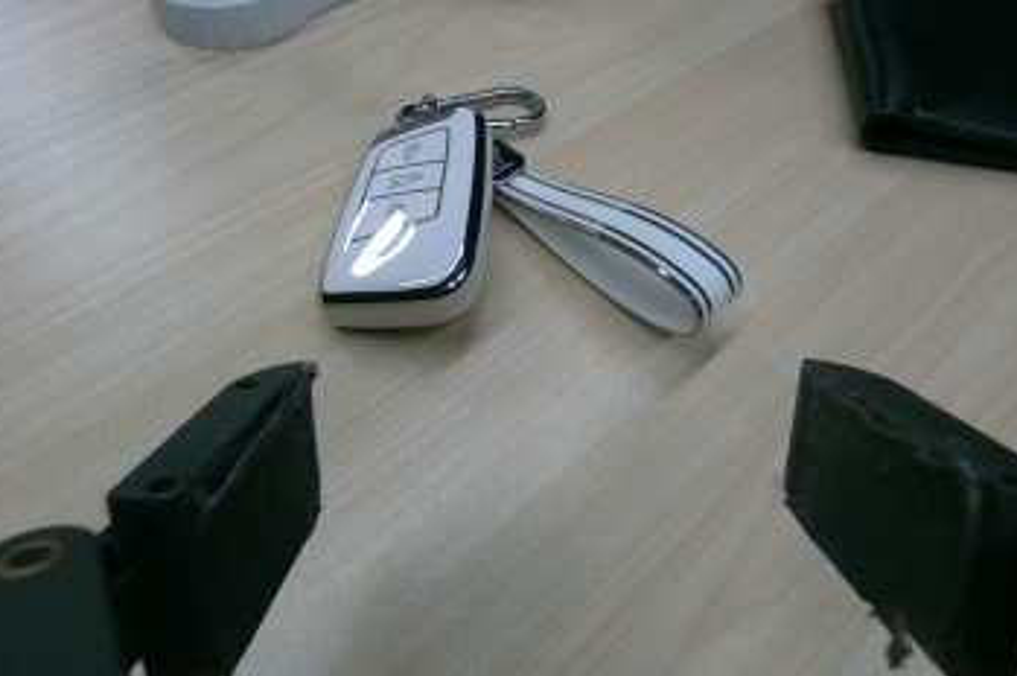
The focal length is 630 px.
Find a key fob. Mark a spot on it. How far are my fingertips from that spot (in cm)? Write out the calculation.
Where the fingertips would meet: at (558, 392), depth ~ 11.4 cm
Key fob: at (406, 252), depth ~ 15.0 cm
Forward = object depth - fingertip depth = 15.0 - 11.4 = 3.6 cm
Right of the fingertips ~ -3.3 cm
Down from the fingertips ~ -3.1 cm
Straight-line distance = sqrt(forward**2 + right**2 + down**2) = sqrt(3.6**2 + (-3.3)**2 + (-3.1)**2) = 5.8 cm
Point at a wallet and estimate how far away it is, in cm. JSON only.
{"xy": [983, 77], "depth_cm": 21.7}
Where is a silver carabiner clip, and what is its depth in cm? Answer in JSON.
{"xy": [493, 97], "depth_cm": 21.6}
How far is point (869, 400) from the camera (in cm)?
7.9
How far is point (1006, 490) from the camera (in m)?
0.060
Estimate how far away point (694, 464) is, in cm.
14.5
